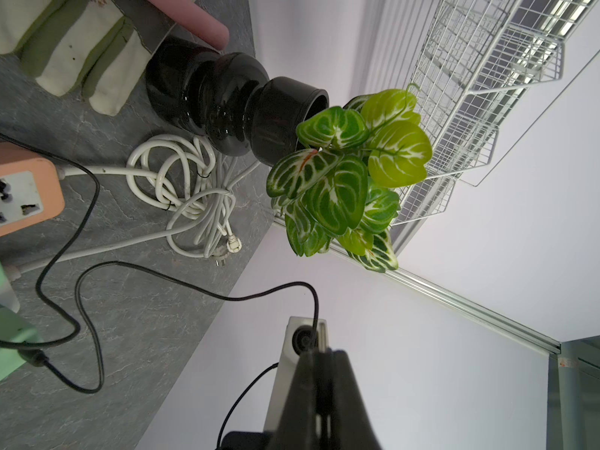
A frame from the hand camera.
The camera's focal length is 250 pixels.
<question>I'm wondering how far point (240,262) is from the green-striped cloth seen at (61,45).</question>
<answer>56.3 cm</answer>
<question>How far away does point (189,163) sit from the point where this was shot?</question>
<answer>37.5 cm</answer>
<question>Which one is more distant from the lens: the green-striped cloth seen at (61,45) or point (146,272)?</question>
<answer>point (146,272)</answer>
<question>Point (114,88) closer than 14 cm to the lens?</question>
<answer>nope</answer>
